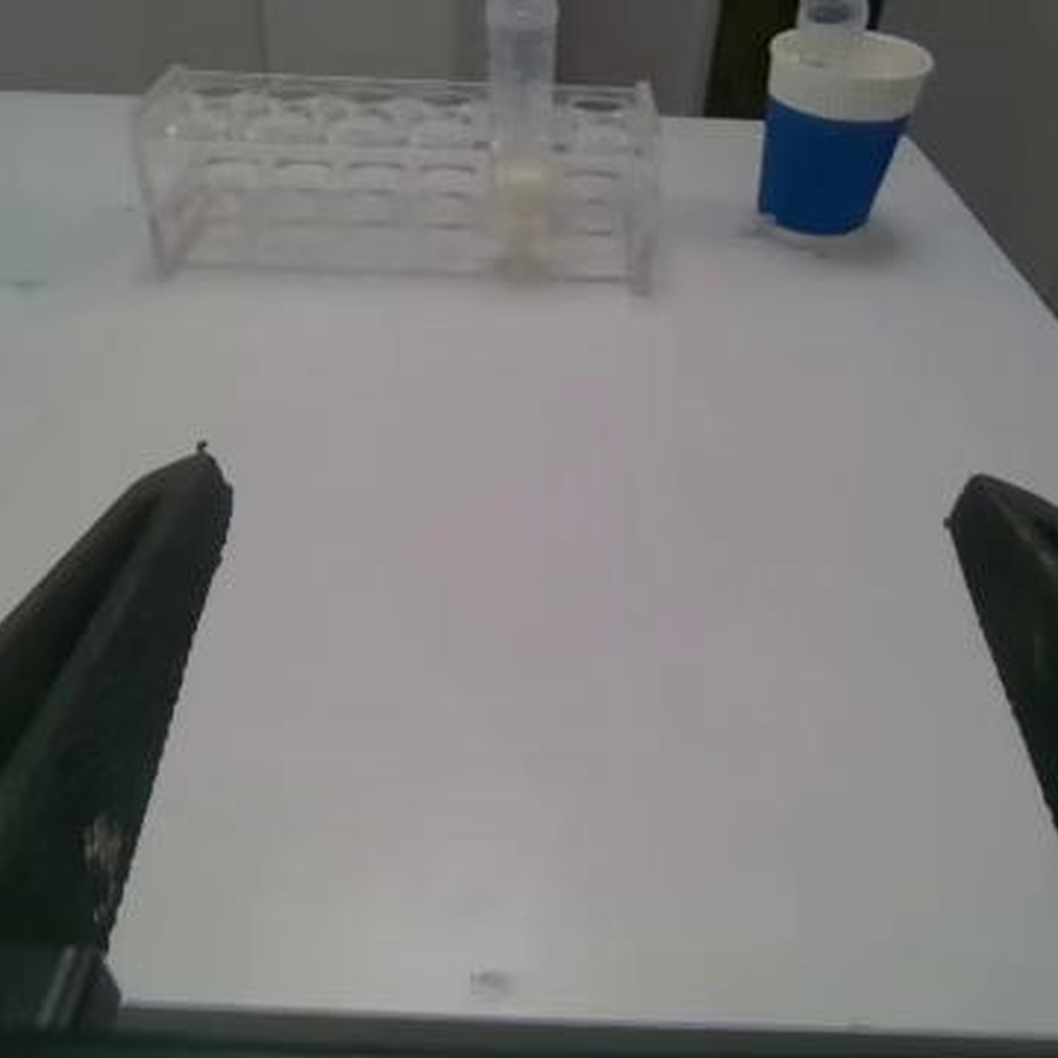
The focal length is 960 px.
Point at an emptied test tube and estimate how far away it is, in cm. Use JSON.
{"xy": [521, 69], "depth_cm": 41.6}
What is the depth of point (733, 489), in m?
0.353
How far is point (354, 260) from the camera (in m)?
0.472
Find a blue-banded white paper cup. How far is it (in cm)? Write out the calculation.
Location: (841, 104)
Opposite edges: (767, 129), (896, 139)
Span in pixels = sqrt((896 - 767)^2 + (139 - 129)^2) = 129 px
Physical span: about 6.2 cm
Depth = focal length * physical span / span in pixels = 960 * 6.2 / 129 = 46.1 cm
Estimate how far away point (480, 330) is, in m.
0.431
